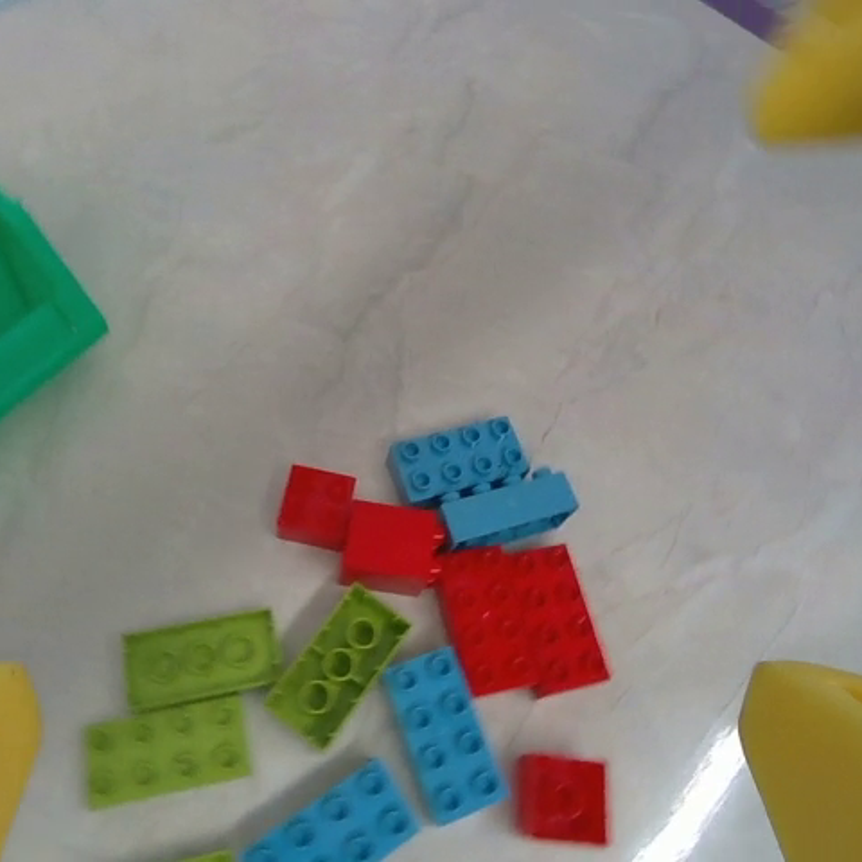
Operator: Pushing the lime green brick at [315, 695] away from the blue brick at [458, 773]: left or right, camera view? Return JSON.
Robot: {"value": "left"}
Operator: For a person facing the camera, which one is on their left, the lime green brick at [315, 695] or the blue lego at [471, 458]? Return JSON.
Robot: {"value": "the blue lego"}
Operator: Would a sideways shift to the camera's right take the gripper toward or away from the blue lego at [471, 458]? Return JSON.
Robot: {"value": "toward"}
